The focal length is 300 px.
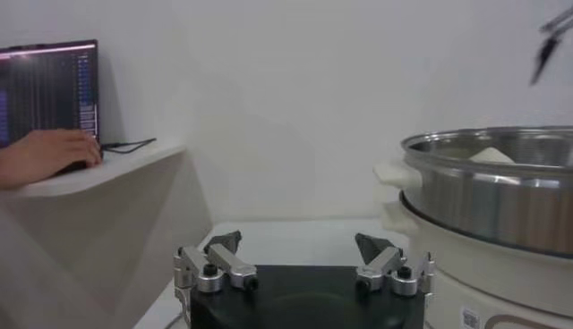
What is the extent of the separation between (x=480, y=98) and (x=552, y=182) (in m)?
0.47

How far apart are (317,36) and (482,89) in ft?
1.22

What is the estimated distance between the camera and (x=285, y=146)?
2.293ft

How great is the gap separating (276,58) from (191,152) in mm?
307

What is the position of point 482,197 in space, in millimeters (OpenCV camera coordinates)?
(175, 28, 263)

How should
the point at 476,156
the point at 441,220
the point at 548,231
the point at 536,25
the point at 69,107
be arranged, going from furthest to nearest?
the point at 69,107
the point at 536,25
the point at 476,156
the point at 441,220
the point at 548,231

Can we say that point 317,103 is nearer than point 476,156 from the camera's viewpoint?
No

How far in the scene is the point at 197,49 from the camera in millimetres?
687

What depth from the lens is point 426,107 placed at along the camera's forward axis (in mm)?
642

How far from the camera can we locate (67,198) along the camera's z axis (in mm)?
802

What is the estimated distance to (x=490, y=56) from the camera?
0.61 m

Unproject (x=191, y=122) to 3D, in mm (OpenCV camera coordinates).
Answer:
(-237, -105, 720)

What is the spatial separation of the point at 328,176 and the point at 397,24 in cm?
36.2

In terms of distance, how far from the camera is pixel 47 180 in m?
0.46

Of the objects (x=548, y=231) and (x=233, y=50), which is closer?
(x=548, y=231)

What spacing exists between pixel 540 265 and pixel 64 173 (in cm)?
62.7

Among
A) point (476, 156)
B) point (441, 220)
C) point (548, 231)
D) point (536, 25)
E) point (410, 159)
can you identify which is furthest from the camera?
point (536, 25)

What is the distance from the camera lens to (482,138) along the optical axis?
0.44m

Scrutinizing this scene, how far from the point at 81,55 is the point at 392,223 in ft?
2.56

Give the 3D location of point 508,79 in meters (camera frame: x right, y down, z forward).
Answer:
(0.461, -0.181, 0.610)

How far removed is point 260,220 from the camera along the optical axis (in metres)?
0.74

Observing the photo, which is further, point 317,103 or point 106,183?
point 106,183

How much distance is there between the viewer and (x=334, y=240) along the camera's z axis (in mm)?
610
